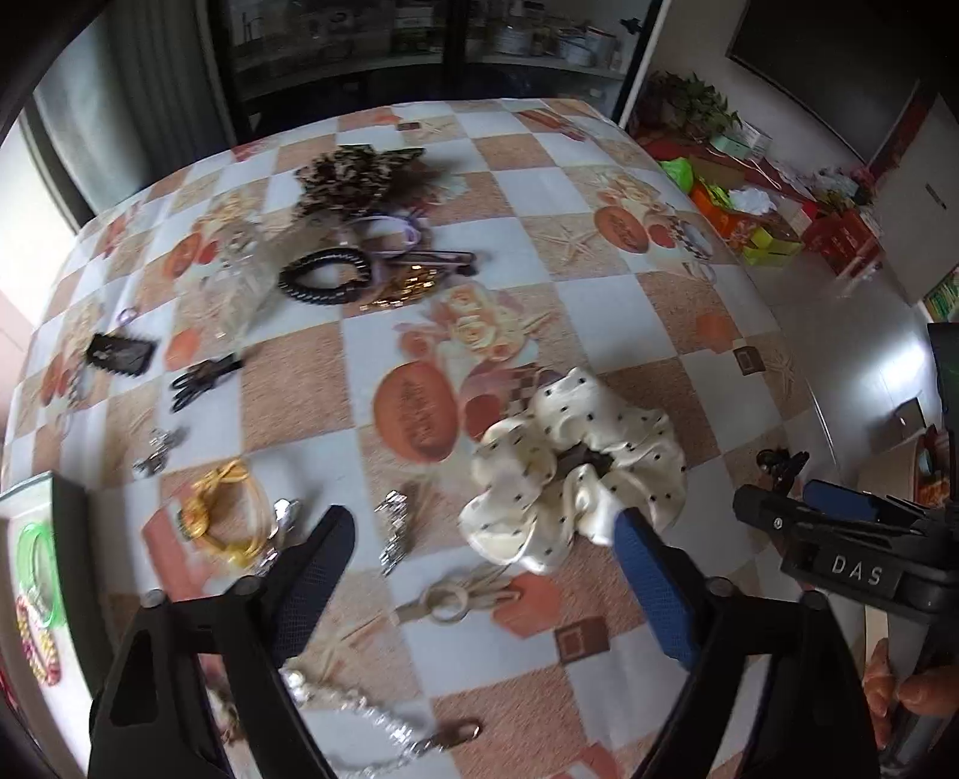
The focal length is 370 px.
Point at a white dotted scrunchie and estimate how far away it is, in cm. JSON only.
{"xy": [527, 515], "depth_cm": 13.7}
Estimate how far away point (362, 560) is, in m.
0.147
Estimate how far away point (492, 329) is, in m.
0.198
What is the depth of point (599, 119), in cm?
33.6
